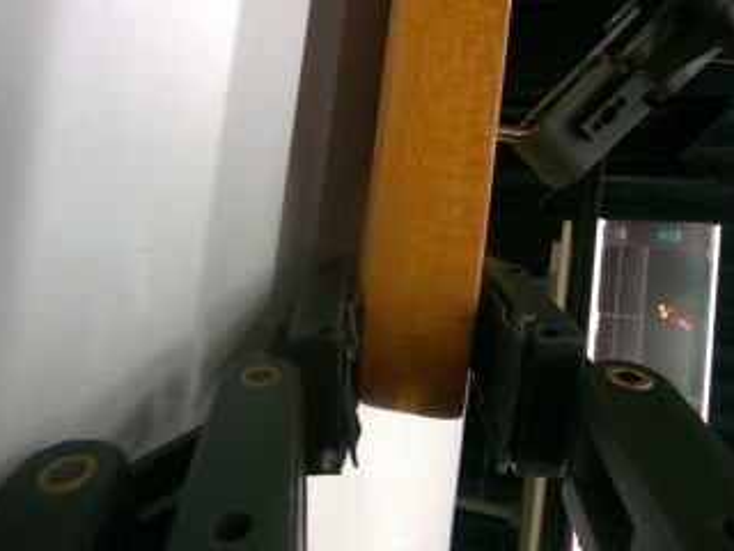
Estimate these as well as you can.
Operator: How far from the camera would you say point <597, 460> is? Round it. Answer in a sentence.
Robot: The depth is 7 centimeters.
Operator: how about point <363, 363>, is it farther than 5 centimeters from the camera
True or false?
Robot: true
Operator: Is point <439, 393> nearer to the point the photo was taken from than point <684, 377>? True or false?
Robot: true
Operator: how far between point <363, 363> and point <535, 430>
Round it. Tell me briefly.
Robot: Roughly 3 centimeters.
Operator: how far away is point <420, 267> from the camera in this shot
Round it. Tell me briefly.
Robot: Looks like 9 centimeters.
Operator: Compute the depth of point <381, 313> in camera coordinates. Round it. Answer in a sentence.
Robot: The camera is 9 centimeters from point <381, 313>.
Operator: Quick one: depth of point <535, 430>? Round it. Answer in a sentence.
Robot: I'd estimate 8 centimeters.
